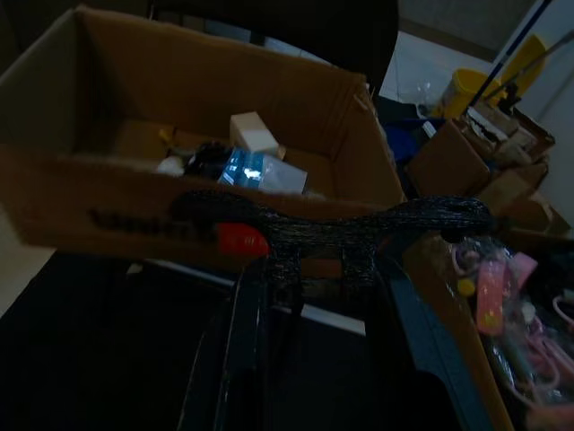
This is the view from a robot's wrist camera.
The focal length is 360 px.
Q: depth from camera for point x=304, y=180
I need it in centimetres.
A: 56.3 cm
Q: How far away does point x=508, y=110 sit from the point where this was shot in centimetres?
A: 114.0 cm
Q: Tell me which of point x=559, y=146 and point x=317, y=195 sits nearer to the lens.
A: Point x=317, y=195
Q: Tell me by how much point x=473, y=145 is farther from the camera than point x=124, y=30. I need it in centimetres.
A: 56.7 cm
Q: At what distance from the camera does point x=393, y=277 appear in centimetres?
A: 8.8 cm
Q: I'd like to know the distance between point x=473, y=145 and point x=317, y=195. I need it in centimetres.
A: 70.1 cm
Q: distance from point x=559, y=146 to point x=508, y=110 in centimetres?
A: 18.1 cm
